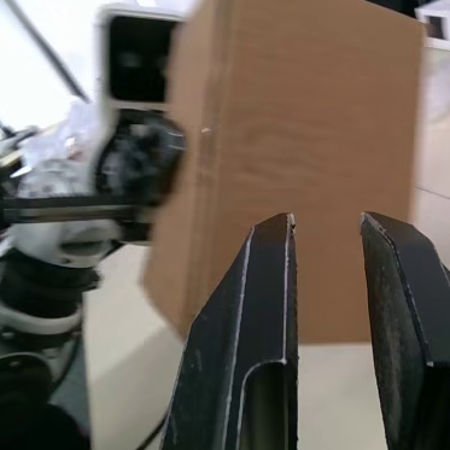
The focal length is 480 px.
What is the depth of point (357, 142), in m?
0.15
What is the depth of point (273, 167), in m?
0.14
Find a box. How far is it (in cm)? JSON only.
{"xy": [310, 140], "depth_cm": 14.0}
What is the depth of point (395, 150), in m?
0.15
